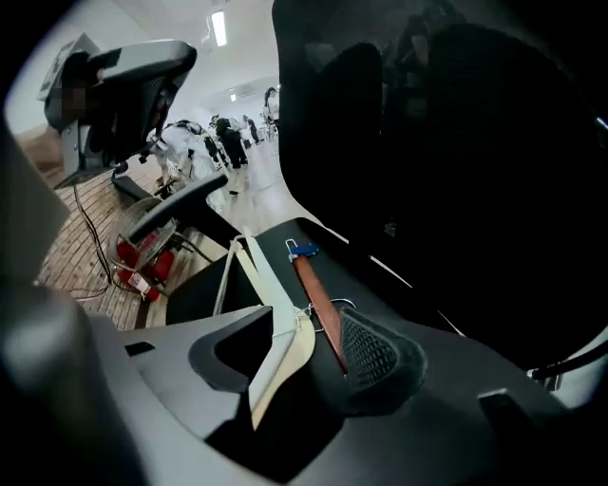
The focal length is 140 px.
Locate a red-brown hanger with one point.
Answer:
[315,300]

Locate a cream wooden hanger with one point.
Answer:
[254, 270]

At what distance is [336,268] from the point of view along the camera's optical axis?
0.261 m

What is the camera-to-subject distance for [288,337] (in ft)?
0.557

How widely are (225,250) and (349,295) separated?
1.153 metres

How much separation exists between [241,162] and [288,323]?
3.389 meters

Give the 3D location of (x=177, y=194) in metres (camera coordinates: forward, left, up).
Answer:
(0.221, 0.253, 0.087)

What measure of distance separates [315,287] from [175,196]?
317mm

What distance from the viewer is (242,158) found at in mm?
2716

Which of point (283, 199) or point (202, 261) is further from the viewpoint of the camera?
point (283, 199)

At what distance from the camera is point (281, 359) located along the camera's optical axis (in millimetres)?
151

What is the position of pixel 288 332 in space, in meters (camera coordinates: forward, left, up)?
(0.174, 0.024, -0.128)

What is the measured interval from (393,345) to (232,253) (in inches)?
13.49

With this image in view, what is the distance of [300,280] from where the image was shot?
9.95 inches

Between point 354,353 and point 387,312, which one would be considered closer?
point 354,353

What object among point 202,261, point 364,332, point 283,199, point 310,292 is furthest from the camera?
point 283,199

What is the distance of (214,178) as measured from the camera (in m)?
0.237

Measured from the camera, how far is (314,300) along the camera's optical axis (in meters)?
0.219

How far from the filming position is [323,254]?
28.7 cm
